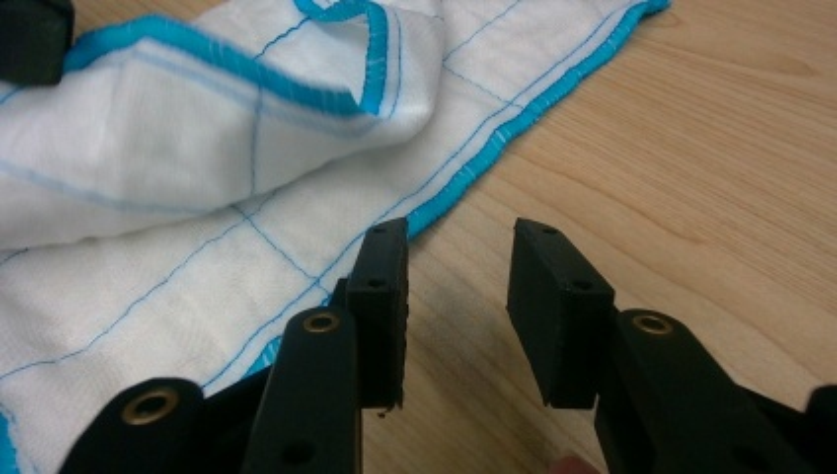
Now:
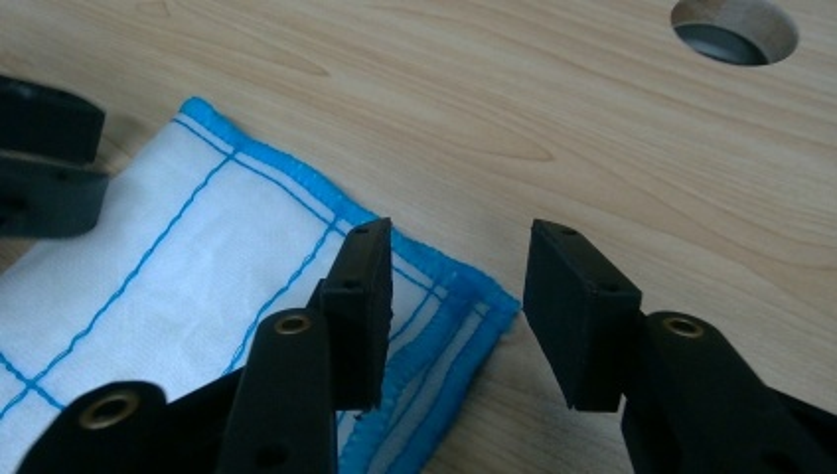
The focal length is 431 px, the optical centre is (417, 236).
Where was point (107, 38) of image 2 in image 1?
out of view
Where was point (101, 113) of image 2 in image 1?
moved
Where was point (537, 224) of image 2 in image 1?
on the gripper
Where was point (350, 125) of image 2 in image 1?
out of view
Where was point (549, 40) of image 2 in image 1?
out of view
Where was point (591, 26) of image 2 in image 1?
out of view
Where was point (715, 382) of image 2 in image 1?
on the gripper
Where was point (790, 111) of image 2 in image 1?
out of view
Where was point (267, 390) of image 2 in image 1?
on the gripper
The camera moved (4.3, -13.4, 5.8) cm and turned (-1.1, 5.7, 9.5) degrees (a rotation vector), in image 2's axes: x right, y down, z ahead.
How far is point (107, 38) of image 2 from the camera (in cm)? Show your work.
Same point in image 1: out of view, so can't triangulate
Estimated depth ≈ 19.6 cm
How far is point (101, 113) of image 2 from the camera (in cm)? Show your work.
Same point in image 1: it moved, so can't triangulate
Estimated depth ≈ 14.6 cm
